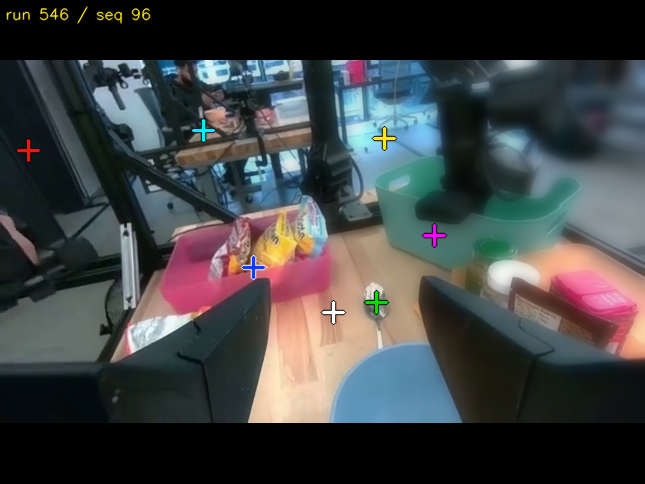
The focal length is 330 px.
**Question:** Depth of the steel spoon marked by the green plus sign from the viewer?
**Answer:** about 44.8 centimetres

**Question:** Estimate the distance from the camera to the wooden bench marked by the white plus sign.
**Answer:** about 46.9 centimetres

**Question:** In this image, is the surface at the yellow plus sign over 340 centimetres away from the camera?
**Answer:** yes

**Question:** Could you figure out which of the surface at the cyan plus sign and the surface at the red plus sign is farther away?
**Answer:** the surface at the red plus sign

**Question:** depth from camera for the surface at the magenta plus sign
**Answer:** about 49.2 centimetres

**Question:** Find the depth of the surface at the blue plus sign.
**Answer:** about 50.9 centimetres

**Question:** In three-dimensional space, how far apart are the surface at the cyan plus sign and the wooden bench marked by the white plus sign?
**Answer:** about 185.0 centimetres

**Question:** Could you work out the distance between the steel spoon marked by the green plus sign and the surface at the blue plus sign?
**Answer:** about 19.5 centimetres

